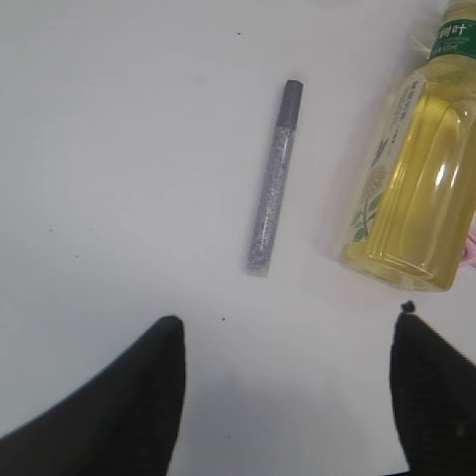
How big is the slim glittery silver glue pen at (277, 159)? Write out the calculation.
Physical span ≈ 12.8 cm
Edges: (254, 275), (293, 81)
Apparent span = √((293 − 254)² + (275 − 81)²) = 198 px
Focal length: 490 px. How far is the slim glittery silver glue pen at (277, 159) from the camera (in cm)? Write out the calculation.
Distance from the camera = focal length × physical span ÷ apparent span = 490 × 12.8 ÷ 198 = 31.7 cm
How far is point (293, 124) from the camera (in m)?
0.313
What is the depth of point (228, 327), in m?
0.298
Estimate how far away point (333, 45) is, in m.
0.339
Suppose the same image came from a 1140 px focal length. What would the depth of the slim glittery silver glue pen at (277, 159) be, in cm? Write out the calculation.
Distance from the camera = focal length × physical span ÷ apparent span = 1140 × 12.8 ÷ 198 = 73.7 cm
